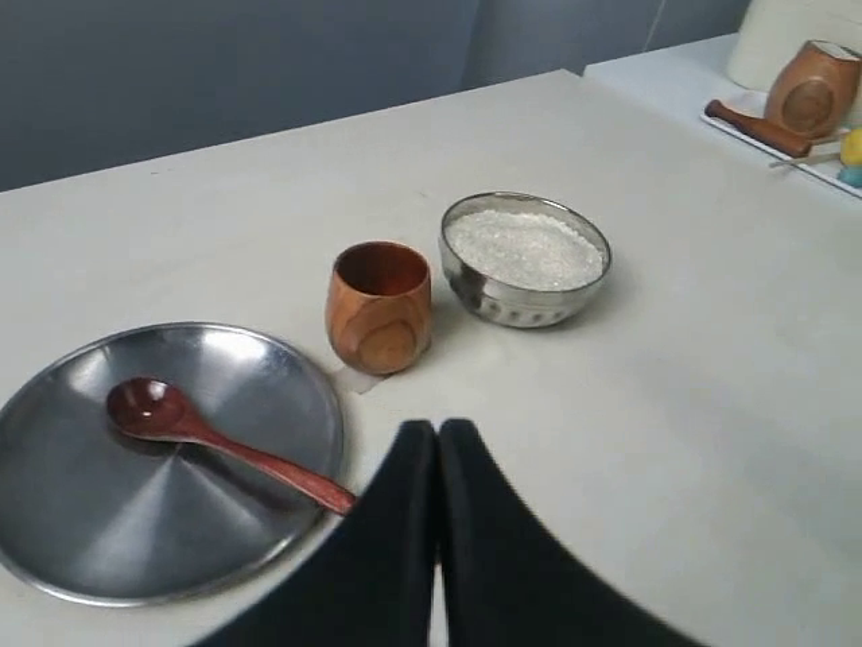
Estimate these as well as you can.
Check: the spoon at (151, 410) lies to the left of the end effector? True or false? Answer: True.
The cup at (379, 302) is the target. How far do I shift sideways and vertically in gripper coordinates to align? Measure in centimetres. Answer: Left 3.3 centimetres / down 8.4 centimetres.
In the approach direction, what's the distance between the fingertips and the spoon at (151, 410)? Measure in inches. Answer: 10.3 inches.
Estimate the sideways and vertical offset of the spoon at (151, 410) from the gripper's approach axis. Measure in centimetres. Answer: Left 17.3 centimetres / down 14.2 centimetres.
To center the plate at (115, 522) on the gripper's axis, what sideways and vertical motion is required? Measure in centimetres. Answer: Left 17.1 centimetres / down 17.1 centimetres.
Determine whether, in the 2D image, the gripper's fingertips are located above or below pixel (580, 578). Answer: Above.
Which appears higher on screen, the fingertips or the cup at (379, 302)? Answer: The cup at (379, 302).
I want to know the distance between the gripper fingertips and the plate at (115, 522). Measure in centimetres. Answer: 31.1 centimetres.
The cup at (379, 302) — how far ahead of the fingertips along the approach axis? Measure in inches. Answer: 11.8 inches.
